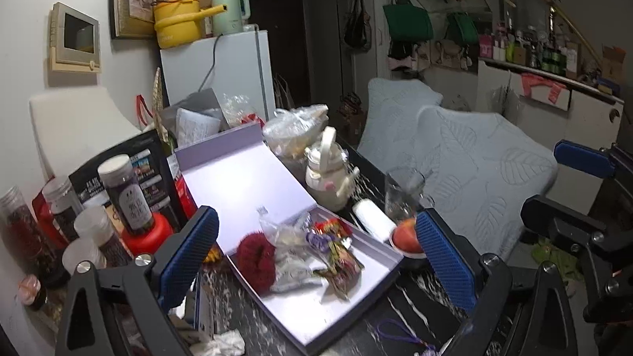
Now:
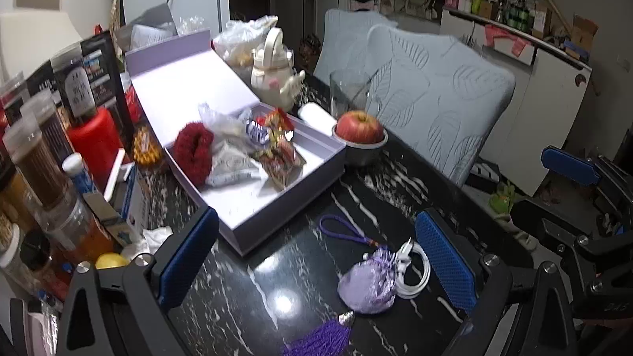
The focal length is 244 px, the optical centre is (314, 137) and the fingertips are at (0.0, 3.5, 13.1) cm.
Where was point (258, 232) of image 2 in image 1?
[324, 340]
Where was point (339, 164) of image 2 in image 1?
[395, 270]
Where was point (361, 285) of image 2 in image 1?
out of view
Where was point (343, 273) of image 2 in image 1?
out of view
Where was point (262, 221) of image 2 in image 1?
[328, 333]
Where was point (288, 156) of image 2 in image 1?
[350, 269]
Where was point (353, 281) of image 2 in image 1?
out of view
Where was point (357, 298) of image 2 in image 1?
out of view
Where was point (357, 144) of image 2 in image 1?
[413, 254]
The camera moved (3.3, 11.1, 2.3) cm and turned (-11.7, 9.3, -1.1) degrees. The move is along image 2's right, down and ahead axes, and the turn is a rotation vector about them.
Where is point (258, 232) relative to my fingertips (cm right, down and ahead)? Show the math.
Match in image 1: (324, 340)
Lens distortion: too large to triangulate
Depth ≈ 28.6 cm
Right of the camera ≈ -7.1 cm
Down from the camera ≈ 12.0 cm
Offset = (right, down, depth) - fingertips = (-7.1, 12.0, 28.6) - (0.0, 3.5, 13.1) = (-7.1, 8.5, 15.5) cm
Between the fingers? no
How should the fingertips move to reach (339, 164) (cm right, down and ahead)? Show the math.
Match in image 1: (395, 270)
Lens distortion: too large to triangulate
Depth ≈ 38.8 cm
Right of the camera = (x - centre x) · depth / focal length = (339 - 314) · 38.8 / 244 = 4.0 cm
Down from the camera = (y - centre y) · depth / focal length = (164 - 137) · 38.8 / 244 = 4.3 cm
Offset = (right, down, depth) - fingertips = (4.0, 4.3, 38.8) - (0.0, 3.5, 13.1) = (4.0, 0.8, 25.7) cm
Between the fingers? no
